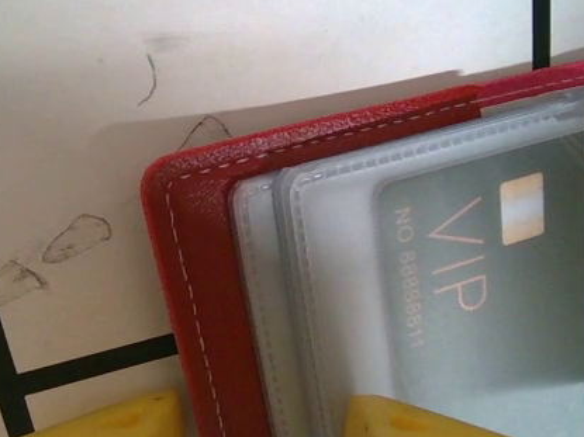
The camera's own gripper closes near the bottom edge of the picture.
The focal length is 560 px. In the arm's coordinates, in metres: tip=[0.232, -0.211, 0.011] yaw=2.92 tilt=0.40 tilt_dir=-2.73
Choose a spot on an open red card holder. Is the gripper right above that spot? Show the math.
Open red card holder: at (197, 284)
Where the gripper would land: (266, 419)
Error right in the picture: about -0.012 m
Error up in the picture: about 0.027 m
Picture right, in the arm's axes = (cos(yaw), sin(yaw)) = (cos(2.92), sin(2.92)) = (-0.976, 0.220)
Picture up, in the arm's axes = (-sin(yaw), cos(yaw)) = (-0.220, -0.976)
Move = error right * picture right + error up * picture up = -0.012 * (-0.976, 0.220) + 0.027 * (-0.220, -0.976) = (0.006, -0.029) m
New position = tip + move = (0.232, -0.211) + (0.006, -0.029) = (0.238, -0.240) m
Distance to move = sqrt(0.006^2 + (-0.029)^2) = 0.030 m
Lined up (within 0.02 m)? 0.030 >= 0.02, so no
